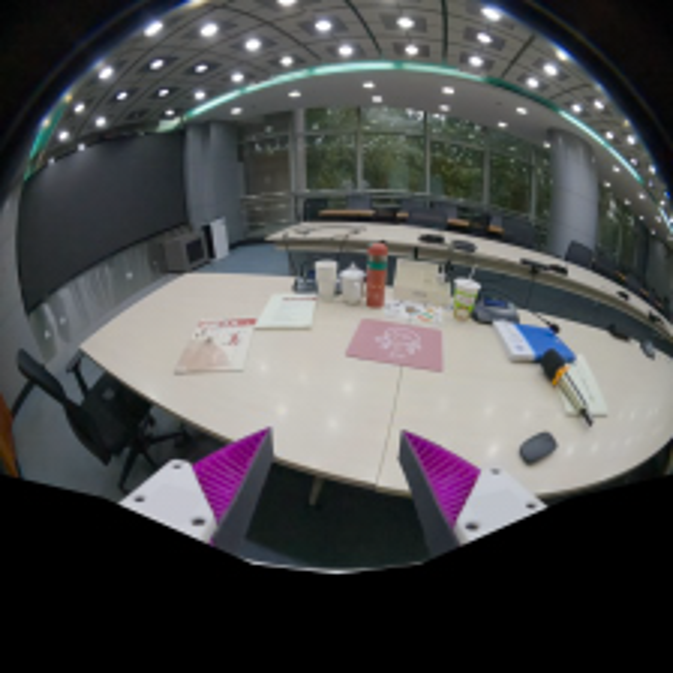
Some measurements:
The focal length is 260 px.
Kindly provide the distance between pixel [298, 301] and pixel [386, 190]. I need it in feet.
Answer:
15.9 feet
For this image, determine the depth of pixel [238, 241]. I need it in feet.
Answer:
17.3 feet
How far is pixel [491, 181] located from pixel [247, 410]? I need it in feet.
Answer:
19.9 feet
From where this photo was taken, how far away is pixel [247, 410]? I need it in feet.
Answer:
1.8 feet
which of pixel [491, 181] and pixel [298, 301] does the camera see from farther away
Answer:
pixel [491, 181]
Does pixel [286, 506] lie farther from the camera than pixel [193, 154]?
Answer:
no
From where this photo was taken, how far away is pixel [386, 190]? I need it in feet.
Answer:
15.5 feet
